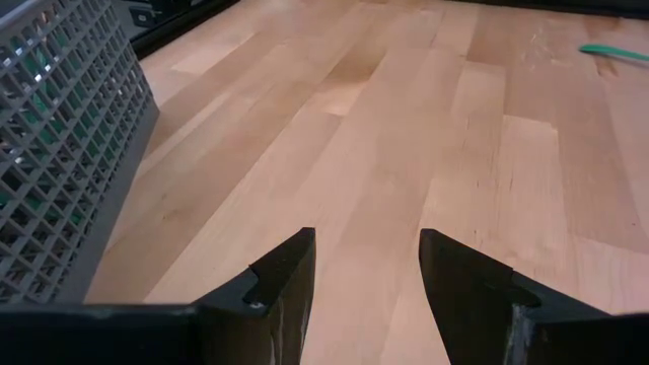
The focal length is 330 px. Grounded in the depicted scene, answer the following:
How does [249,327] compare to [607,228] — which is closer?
[249,327]

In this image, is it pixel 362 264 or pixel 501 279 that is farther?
pixel 362 264

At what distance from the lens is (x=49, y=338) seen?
1.40 inches

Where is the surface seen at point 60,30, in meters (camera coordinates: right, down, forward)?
(-0.164, -0.095, 0.199)

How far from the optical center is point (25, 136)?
0.168 metres

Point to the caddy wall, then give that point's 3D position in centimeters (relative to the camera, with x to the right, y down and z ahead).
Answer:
(61,152), at (-16.1, -2.0, 19.7)

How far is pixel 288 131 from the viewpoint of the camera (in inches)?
12.12

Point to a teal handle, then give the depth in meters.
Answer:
(614,51), 0.391 meters

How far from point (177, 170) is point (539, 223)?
0.281m

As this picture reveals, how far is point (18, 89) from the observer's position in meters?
0.165

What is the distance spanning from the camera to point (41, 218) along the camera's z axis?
0.174 metres

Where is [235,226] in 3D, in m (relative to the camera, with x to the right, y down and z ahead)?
(-0.065, 0.029, 0.234)

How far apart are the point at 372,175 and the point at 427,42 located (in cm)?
26.1

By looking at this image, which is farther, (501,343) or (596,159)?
(596,159)

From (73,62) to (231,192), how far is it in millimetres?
132

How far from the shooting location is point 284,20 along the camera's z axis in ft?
1.611

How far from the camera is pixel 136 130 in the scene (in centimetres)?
28.3

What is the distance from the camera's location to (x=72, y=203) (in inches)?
7.82

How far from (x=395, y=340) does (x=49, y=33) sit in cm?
26.4
